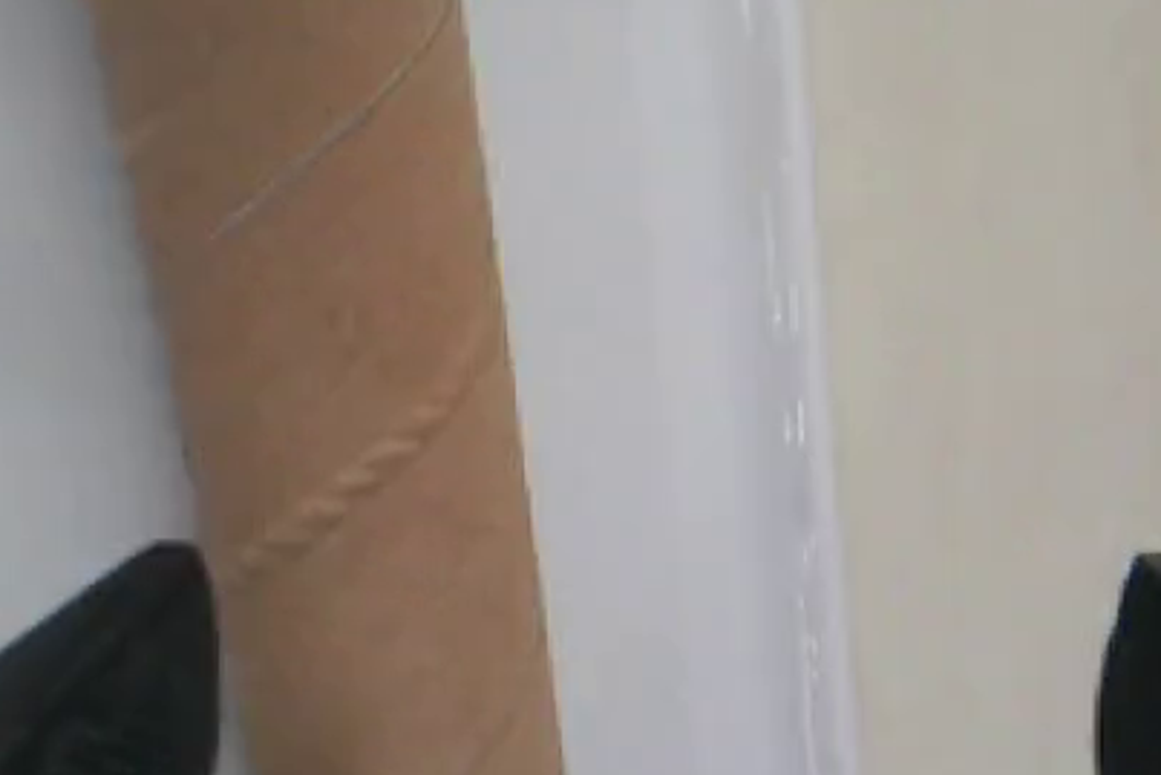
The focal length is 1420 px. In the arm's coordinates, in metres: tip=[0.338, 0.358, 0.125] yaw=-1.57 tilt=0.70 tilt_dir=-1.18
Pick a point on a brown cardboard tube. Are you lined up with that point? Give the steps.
Brown cardboard tube: pixel (318, 278)
Spot straight below the gripper: (259, 448)
Offset right in the picture ≈ 0.006 m
Offset up in the picture ≈ 0.023 m
Picture right, in the arm's axes = (cos(yaw), sin(yaw)) = (cos(-1.57), sin(-1.57)) = (0.001, -1.000)
Picture up, in the arm's axes = (-sin(yaw), cos(yaw)) = (1.000, 0.001)
Move = offset right · picture right + offset up · picture up = 0.006 · (0.001, -1.000) + 0.023 · (1.000, 0.001) = (0.023, -0.006) m
New position = tip + move = (0.338, 0.358) + (0.023, -0.006) = (0.361, 0.352) m
Length of the move = √(0.023² + (-0.006)²) = 0.024 m
Lined up (within 0.02 m)? 0.024 ≥ 0.02, so no
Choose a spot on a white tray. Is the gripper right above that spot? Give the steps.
White tray: pixel (664, 217)
Spot straight below the gripper: (259, 448)
Offset right in the picture ≈ 0.100 m
Offset up in the picture ≈ 0.026 m
Picture right, in the arm's axes = (cos(yaw), sin(yaw)) = (cos(-1.57), sin(-1.57)) = (0.001, -1.000)
Picture up, in the arm's axes = (-sin(yaw), cos(yaw)) = (1.000, 0.001)
Move = offset right · picture right + offset up · picture up = 0.100 · (0.001, -1.000) + 0.026 · (1.000, 0.001) = (0.026, -0.100) m
New position = tip + move = (0.338, 0.358) + (0.026, -0.100) = (0.364, 0.258) m
Length of the move = √(0.026² + (-0.100)²) = 0.103 m
Lined up (within 0.02 m)? 0.103 ≥ 0.02, so no
